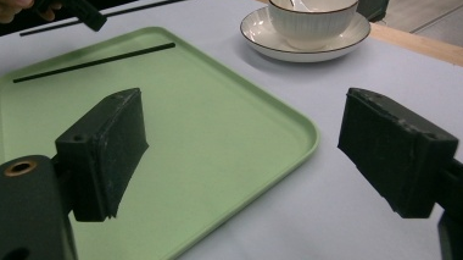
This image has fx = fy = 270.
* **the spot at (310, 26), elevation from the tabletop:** 5.5 cm.
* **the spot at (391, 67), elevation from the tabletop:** 0.0 cm.
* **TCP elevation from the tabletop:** 10.8 cm.
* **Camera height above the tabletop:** 18.5 cm.
